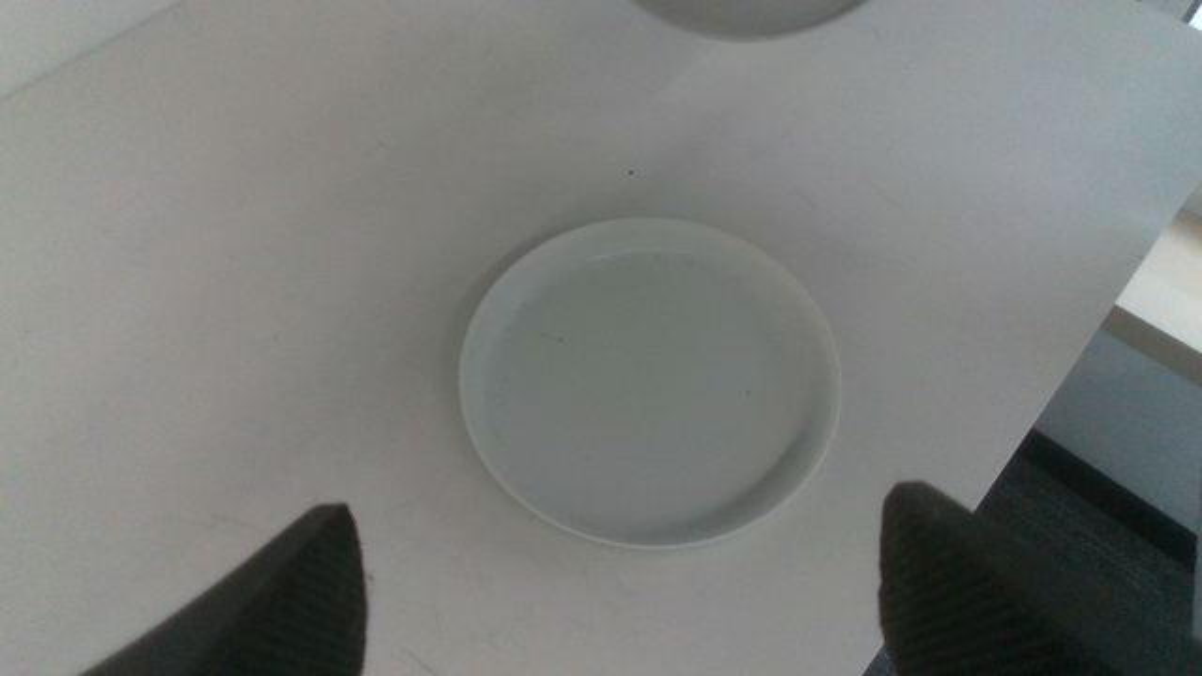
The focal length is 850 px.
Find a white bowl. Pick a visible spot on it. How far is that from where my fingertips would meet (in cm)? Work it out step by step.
Where the fingertips would meet: pixel (628, 560), depth ≈ 11.9 cm
White bowl: pixel (648, 376), depth ≈ 44.3 cm
Forward = object depth - fingertip depth = 44.3 - 11.9 = 32.4 cm
Right of the fingertips ≈ 2.1 cm
Down from the fingertips ≈ -1.1 cm
Total distance = √(forward² + right² + down²) = √(32.4² + 2.1² + (-1.1)²) = 32.5 cm
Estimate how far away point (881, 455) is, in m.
0.422
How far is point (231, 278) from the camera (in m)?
0.489
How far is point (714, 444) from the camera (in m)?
0.419
